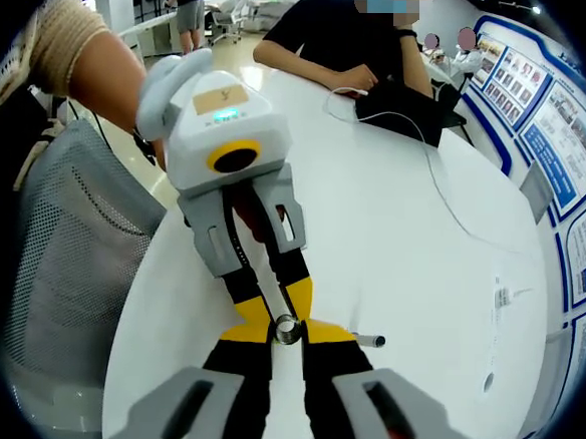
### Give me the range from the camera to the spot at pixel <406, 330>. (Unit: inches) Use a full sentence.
The camera sees the spot at pixel <406, 330> at a depth of 8.3 inches.

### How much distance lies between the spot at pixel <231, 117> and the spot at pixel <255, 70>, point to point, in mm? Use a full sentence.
The real-world distance between the spot at pixel <231, 117> and the spot at pixel <255, 70> is approximately 2439 millimetres.

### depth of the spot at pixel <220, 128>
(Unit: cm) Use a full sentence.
The spot at pixel <220, 128> appears at a camera distance of 8.6 centimetres.

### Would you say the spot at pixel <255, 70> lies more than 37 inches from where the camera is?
Yes.

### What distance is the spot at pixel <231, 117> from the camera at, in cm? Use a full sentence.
The spot at pixel <231, 117> lies at roughly 8.8 centimetres from the camera.

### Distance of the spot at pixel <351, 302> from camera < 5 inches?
No.

